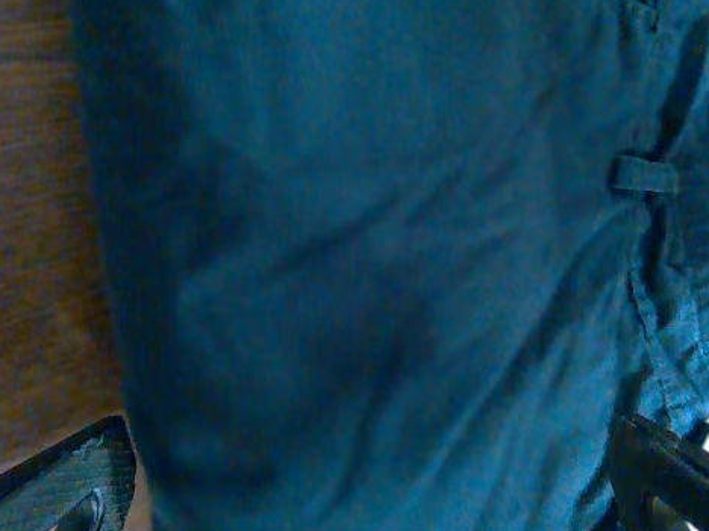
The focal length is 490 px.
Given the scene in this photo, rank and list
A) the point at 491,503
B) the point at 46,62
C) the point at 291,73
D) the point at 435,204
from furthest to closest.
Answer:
the point at 491,503, the point at 435,204, the point at 291,73, the point at 46,62

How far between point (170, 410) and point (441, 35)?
13.2 cm

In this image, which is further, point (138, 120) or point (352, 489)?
point (352, 489)

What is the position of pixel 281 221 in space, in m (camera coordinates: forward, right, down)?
(0.125, -0.018, -0.011)

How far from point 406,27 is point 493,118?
0.152 ft

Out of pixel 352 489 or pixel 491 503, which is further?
pixel 491 503

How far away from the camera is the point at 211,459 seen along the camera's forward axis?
117 millimetres

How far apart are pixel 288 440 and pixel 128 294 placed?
0.054m

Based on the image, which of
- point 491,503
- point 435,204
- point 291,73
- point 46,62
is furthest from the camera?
point 491,503

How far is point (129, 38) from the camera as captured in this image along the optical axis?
0.101m

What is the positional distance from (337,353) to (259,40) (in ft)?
0.270

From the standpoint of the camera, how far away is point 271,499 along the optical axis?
12.5cm

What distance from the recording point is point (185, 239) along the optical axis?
0.112 meters

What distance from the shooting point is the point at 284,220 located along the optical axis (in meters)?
0.125

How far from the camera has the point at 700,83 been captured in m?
0.244

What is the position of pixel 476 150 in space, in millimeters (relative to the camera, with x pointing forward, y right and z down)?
(166, 42, -39)

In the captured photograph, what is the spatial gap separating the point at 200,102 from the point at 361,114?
0.046 metres

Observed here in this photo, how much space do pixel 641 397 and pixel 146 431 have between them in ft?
0.760

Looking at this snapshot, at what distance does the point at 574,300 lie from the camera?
205 mm

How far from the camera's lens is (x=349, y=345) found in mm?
140

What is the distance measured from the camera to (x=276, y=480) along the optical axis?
12.6 cm

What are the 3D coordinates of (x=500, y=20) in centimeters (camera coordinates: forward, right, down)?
(16.7, 5.1, -8.5)

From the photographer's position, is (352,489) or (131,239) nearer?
(131,239)
